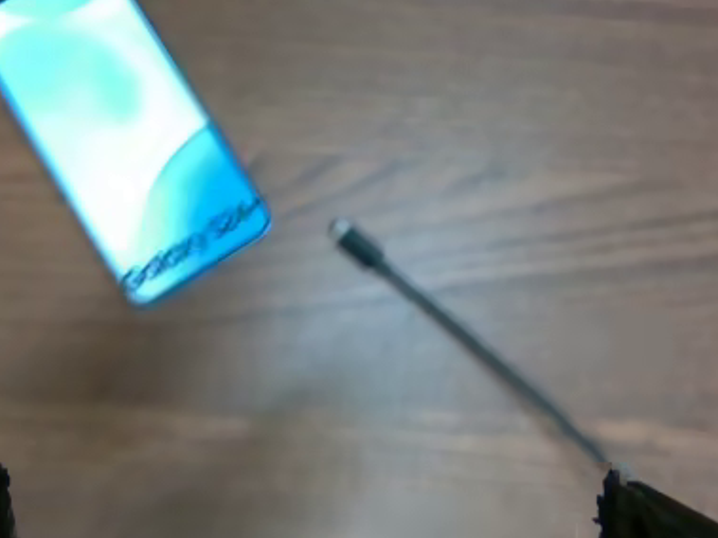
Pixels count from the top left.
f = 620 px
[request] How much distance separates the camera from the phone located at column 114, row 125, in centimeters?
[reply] approximately 27.7cm
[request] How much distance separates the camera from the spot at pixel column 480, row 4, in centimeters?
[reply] approximately 31.9cm
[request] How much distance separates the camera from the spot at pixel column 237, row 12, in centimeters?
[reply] approximately 30.1cm
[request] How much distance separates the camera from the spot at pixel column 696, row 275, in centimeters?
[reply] approximately 32.0cm
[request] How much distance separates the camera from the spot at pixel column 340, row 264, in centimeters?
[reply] approximately 29.5cm
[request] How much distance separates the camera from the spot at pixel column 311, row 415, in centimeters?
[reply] approximately 28.6cm
